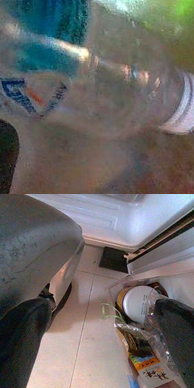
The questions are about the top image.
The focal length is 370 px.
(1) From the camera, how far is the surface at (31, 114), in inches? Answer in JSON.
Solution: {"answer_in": 5.4}
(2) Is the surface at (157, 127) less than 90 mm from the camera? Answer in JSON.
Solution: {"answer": false}
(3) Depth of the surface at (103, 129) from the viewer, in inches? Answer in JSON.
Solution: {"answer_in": 5.9}
